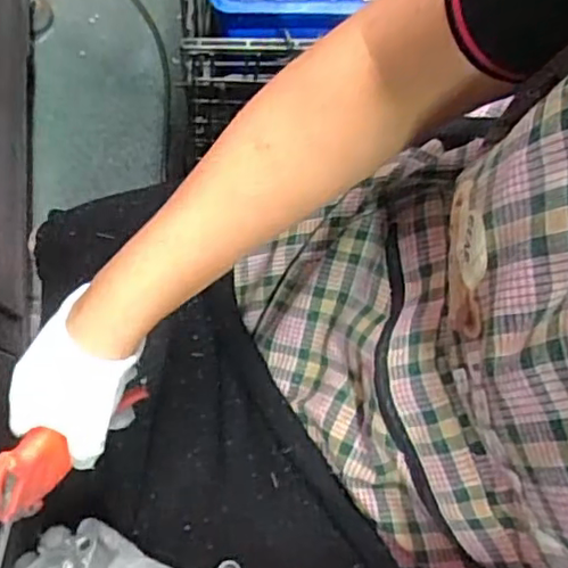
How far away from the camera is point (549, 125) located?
0.937 feet

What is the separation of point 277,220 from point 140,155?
2.877 feet

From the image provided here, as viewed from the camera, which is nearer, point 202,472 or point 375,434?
point 375,434

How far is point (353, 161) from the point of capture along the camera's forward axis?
405 millimetres

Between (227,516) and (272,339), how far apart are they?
0.136 metres

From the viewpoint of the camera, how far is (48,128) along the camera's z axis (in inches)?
47.49

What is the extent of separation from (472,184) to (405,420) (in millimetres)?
158

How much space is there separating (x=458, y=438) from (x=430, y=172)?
7.14 inches

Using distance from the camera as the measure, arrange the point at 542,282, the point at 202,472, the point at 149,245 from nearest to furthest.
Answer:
the point at 542,282, the point at 149,245, the point at 202,472

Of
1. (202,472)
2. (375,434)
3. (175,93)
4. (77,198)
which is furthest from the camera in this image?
(175,93)

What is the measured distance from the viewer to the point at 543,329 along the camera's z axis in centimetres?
27.5

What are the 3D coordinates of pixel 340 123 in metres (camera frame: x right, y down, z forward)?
(0.031, -0.090, 0.393)

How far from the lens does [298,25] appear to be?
77.7 centimetres

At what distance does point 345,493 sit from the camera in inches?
19.02

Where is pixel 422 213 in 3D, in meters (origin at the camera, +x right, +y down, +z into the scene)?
(0.089, -0.046, 0.457)

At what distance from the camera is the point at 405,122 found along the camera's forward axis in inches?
15.54

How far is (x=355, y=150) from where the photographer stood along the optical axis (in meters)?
0.401

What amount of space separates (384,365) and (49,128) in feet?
3.173

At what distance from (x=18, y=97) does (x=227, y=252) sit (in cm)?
76.0

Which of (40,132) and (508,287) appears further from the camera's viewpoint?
(40,132)

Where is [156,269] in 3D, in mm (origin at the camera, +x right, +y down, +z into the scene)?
(-73, -8, 391)

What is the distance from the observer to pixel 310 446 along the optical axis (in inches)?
19.60
